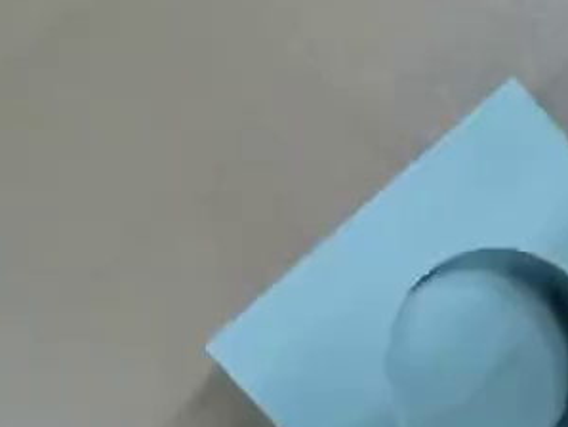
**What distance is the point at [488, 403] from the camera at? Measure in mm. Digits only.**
165

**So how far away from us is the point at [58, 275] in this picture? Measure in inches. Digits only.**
9.6

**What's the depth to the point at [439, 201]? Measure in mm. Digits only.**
161

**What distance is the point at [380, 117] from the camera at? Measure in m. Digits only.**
0.247

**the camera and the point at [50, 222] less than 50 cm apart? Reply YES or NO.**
YES.

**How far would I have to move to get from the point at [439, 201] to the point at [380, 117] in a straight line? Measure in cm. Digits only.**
9.1

